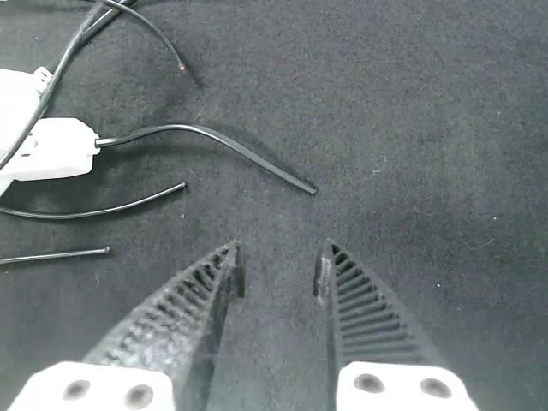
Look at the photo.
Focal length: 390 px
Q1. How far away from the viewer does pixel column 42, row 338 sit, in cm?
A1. Roughly 20.7 cm from the viewpoint.

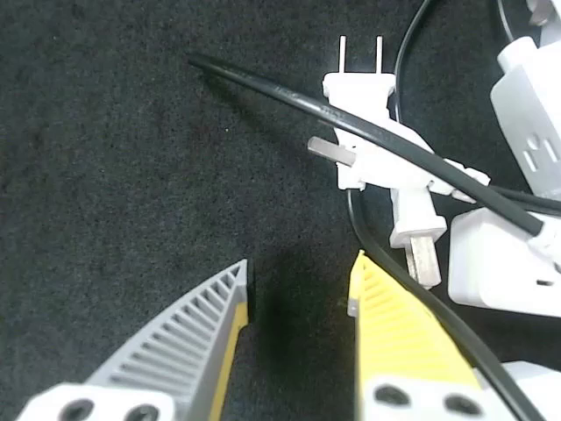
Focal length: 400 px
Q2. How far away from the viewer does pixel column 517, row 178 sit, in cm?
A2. Roughly 14.3 cm from the viewpoint.

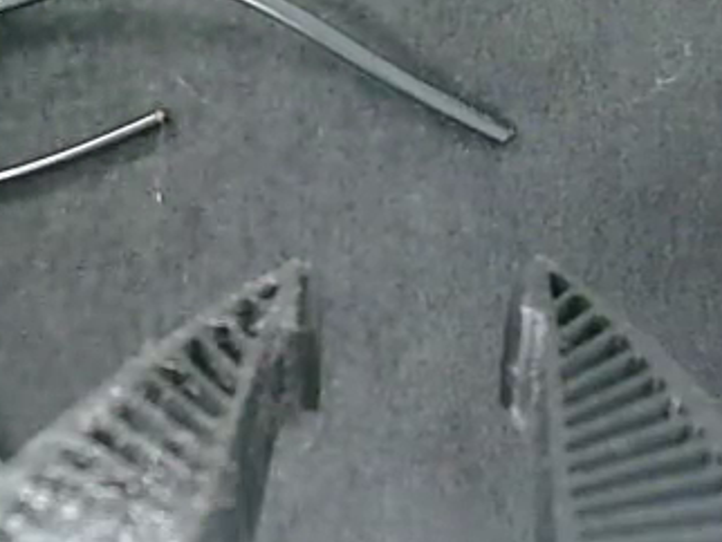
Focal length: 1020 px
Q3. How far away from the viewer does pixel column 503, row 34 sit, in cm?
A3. Roughly 20.2 cm from the viewpoint.

